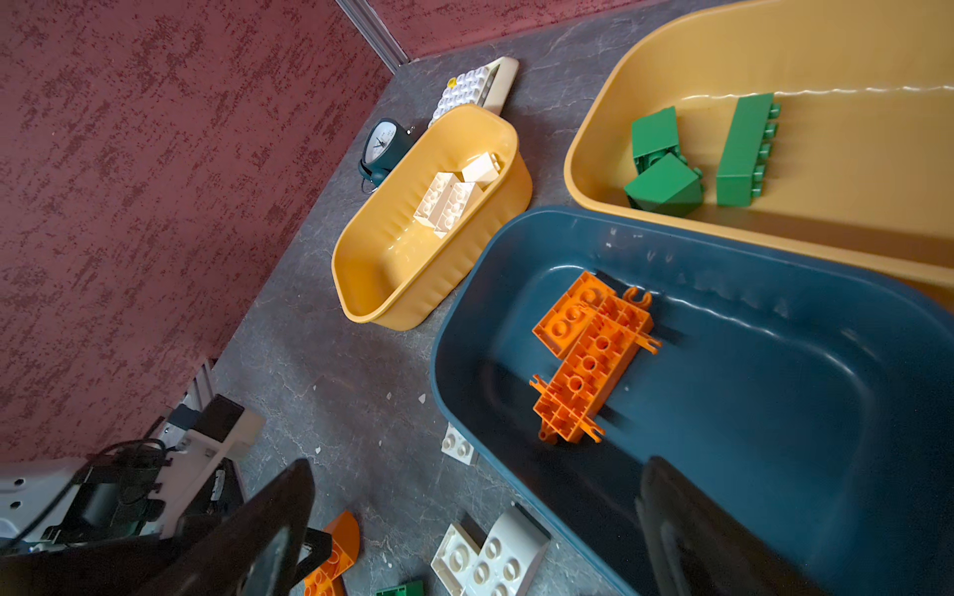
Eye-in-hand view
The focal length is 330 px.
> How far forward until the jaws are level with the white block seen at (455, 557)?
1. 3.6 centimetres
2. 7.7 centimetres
2
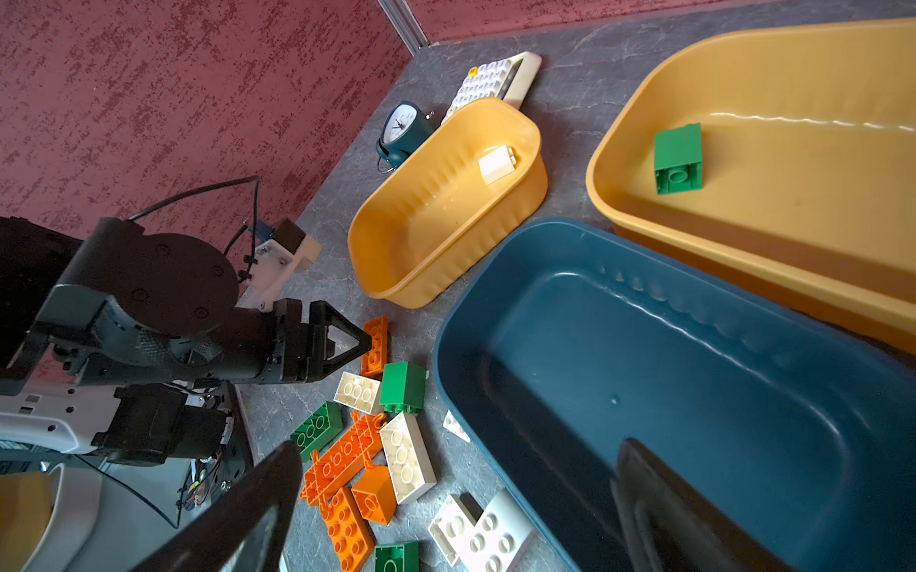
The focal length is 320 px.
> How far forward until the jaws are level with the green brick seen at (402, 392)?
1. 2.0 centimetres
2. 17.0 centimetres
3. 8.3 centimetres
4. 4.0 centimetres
2
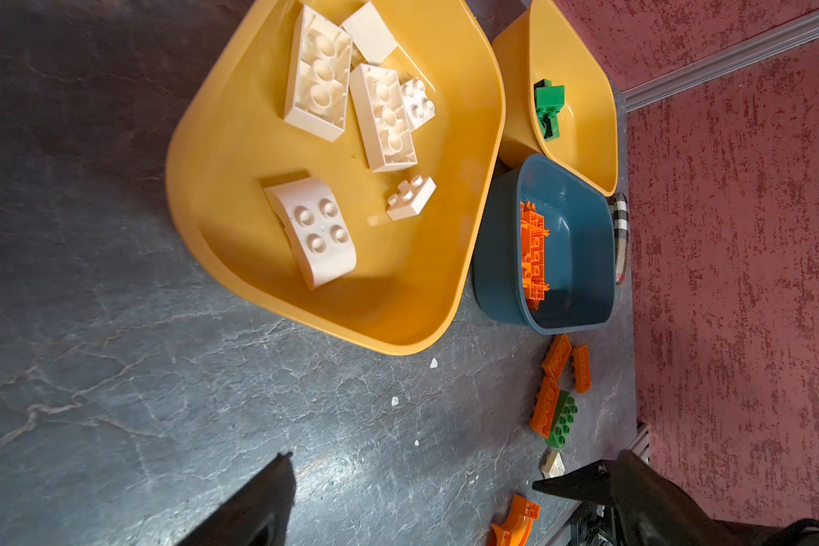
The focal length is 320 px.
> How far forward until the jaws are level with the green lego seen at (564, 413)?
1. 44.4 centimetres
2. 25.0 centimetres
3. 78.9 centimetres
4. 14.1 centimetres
2
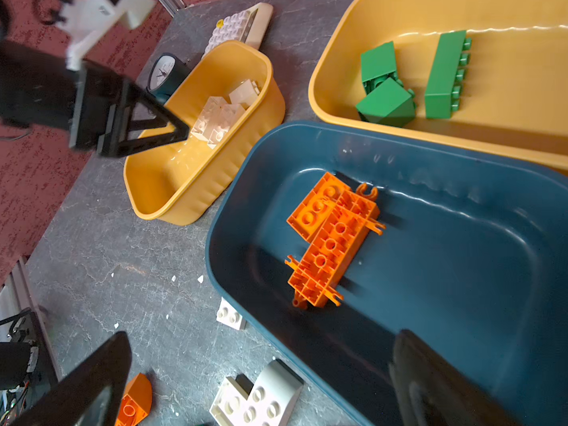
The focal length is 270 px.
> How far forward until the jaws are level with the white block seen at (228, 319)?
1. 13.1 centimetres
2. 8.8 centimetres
1
